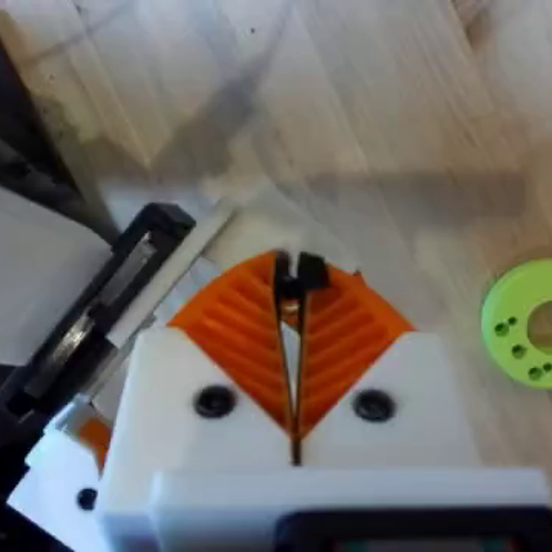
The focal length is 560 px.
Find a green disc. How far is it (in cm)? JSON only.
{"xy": [546, 281], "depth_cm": 36.6}
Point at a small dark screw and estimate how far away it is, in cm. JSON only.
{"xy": [373, 405], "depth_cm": 13.7}
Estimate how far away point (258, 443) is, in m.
0.126
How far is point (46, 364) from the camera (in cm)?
19.6
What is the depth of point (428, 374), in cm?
14.8
